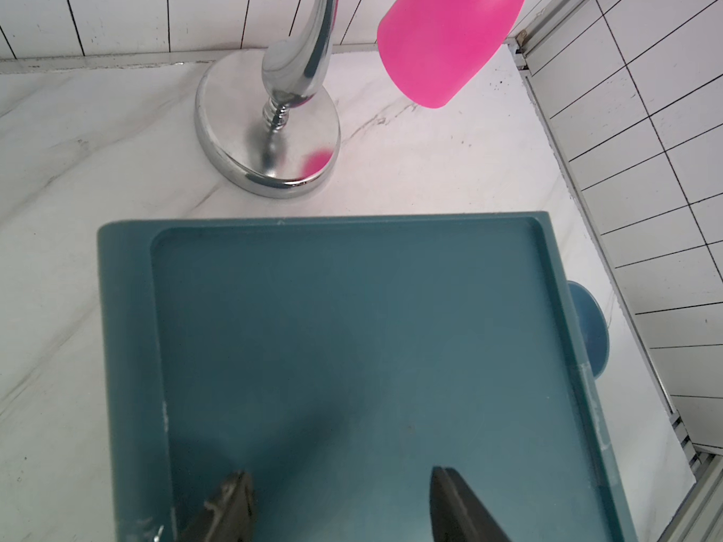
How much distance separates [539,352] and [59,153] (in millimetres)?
362

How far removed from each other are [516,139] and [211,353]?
1.933ft

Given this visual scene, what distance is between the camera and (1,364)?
22.5 cm

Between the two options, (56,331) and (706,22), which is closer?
(56,331)

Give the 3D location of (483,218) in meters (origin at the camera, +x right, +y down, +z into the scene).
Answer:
(0.053, -0.021, 0.165)

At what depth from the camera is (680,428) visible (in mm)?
616

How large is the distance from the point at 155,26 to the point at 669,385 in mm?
846

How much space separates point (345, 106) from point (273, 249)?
353 millimetres

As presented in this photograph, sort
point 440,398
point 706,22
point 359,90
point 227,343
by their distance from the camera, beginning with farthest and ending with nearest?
point 706,22 → point 359,90 → point 440,398 → point 227,343

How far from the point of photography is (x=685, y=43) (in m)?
0.517

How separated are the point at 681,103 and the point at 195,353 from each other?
2.241 feet

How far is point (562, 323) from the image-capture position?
166 millimetres

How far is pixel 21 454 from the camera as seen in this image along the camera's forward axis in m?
0.220

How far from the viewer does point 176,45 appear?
1.205 feet

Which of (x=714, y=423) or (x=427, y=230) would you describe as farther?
(x=714, y=423)

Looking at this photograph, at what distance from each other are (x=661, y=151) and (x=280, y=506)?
0.676m

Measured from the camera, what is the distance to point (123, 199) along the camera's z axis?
288mm

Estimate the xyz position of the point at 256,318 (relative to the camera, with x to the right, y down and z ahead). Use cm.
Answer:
(-3.4, 1.4, 11.2)

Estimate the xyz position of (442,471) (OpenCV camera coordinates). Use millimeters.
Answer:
(20, 47, 91)

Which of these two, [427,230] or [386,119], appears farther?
[386,119]

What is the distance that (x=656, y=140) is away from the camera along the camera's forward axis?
56.1 centimetres

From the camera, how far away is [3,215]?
0.244m

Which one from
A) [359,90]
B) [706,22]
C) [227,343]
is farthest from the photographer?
[706,22]
